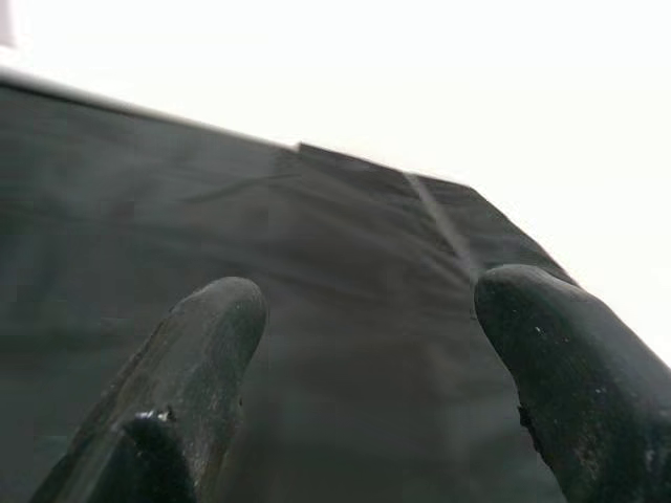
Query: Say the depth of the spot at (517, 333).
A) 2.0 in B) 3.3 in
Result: B) 3.3 in
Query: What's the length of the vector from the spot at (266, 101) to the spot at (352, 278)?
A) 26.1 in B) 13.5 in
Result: B) 13.5 in
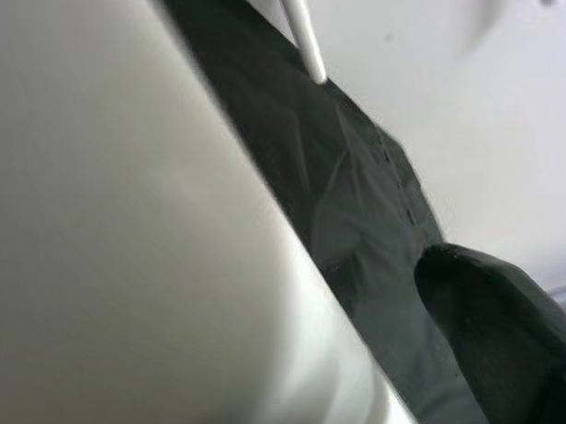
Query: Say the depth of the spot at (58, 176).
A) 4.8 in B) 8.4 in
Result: A) 4.8 in
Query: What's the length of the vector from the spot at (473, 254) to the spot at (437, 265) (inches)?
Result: 0.3 in.
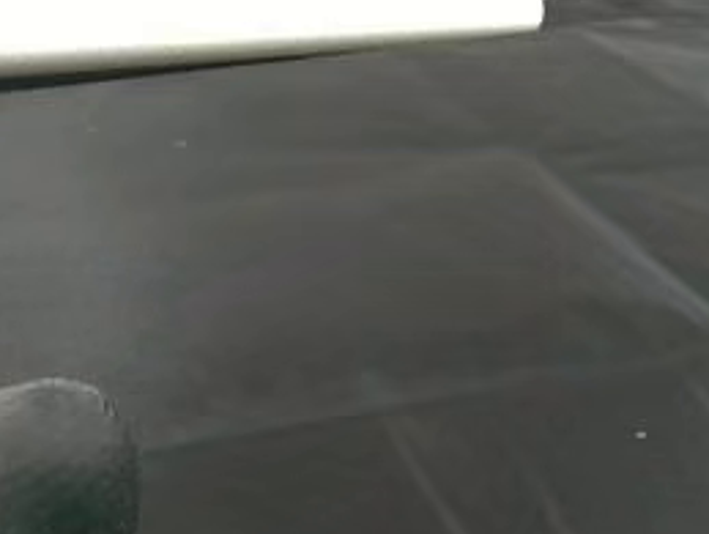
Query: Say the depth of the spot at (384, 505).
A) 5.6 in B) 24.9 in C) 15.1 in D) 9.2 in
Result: D) 9.2 in
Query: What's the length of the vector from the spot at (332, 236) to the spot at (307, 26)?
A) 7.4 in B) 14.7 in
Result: A) 7.4 in
